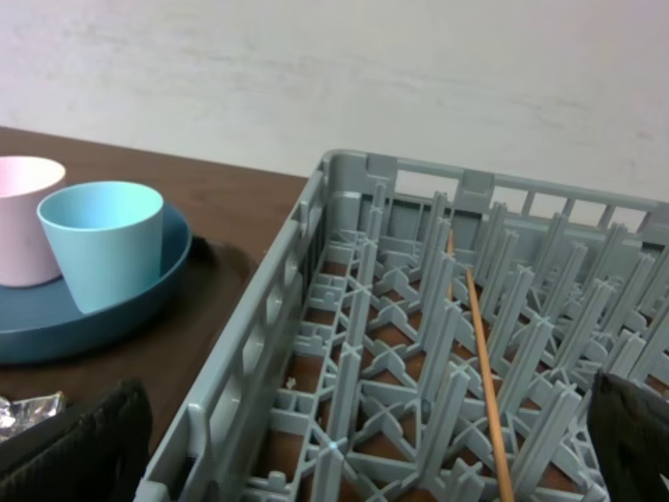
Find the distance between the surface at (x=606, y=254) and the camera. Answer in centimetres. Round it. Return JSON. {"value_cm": 40}
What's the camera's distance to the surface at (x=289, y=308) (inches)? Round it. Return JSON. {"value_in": 12}
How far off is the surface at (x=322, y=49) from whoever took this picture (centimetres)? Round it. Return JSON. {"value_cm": 54}
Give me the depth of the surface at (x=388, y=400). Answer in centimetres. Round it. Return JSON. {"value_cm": 29}
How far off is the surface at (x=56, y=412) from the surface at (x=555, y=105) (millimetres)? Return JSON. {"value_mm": 558}
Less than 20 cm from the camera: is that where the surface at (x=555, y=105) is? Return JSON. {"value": false}
